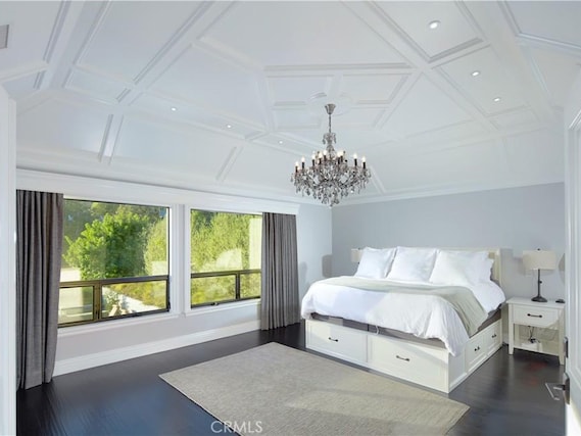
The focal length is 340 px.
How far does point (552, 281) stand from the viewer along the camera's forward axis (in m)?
4.30

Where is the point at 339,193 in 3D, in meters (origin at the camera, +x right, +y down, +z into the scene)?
(0.47, -0.24, 3.32)

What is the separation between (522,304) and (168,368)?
13.5 ft

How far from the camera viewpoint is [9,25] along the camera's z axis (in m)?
1.48

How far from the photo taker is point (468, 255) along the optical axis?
15.1ft

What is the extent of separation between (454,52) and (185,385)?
3565 mm

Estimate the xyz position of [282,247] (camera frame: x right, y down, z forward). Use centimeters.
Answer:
(-14, 49, 563)

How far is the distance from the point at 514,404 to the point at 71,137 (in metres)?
4.72

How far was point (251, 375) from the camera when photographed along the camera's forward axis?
349 centimetres

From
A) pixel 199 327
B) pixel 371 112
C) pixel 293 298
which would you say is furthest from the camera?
pixel 293 298

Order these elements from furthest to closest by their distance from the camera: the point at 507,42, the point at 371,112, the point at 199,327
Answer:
the point at 199,327
the point at 371,112
the point at 507,42

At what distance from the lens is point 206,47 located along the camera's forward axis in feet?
7.36

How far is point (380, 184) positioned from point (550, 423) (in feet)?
12.4

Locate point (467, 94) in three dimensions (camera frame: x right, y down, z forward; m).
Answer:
(1.53, -1.07, 2.98)

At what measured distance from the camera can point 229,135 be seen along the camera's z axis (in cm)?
405

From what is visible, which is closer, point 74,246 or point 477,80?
point 477,80

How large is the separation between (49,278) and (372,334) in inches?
134

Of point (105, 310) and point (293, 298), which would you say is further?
point (293, 298)

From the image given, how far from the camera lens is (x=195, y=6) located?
1845mm

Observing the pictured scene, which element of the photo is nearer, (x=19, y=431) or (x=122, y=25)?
(x=122, y=25)

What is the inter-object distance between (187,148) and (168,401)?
269 centimetres

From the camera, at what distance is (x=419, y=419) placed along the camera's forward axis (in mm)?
2633

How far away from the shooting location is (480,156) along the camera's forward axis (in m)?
4.44
